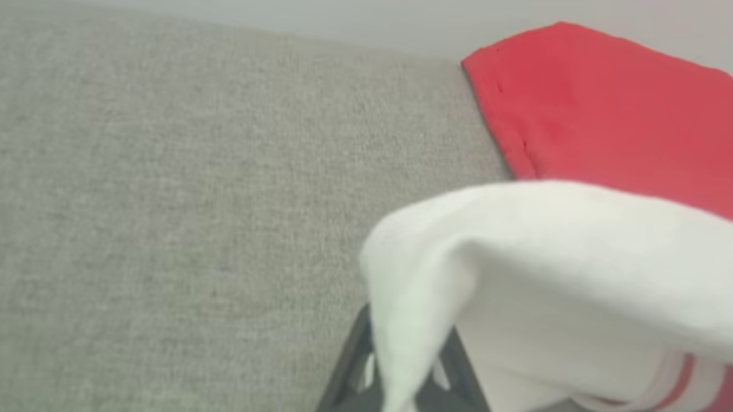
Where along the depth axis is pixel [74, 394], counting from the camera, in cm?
13.0cm from the camera.
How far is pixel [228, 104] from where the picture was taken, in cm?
Roughly 23.0cm from the viewpoint.
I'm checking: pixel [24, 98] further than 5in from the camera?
Yes.
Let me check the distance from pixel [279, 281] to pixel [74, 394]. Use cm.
Estimated: 5.6cm.
